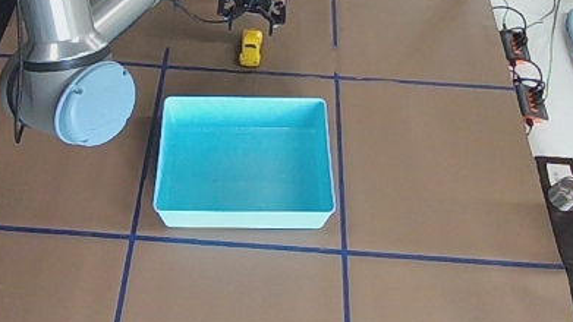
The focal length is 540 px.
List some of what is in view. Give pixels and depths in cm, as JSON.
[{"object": "silver metal cylinder", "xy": [570, 192], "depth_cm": 109.1}]
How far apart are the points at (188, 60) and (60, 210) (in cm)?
43.2
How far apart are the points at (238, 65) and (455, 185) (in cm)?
52.8
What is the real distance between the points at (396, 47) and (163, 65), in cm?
55.5
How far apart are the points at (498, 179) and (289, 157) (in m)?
0.423
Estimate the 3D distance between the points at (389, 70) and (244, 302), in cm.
61.6
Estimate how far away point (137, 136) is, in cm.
114.8
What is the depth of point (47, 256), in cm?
100.2
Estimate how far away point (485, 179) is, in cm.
109.4
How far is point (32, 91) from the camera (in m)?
0.708
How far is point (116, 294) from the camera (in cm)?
96.5
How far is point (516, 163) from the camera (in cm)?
111.5
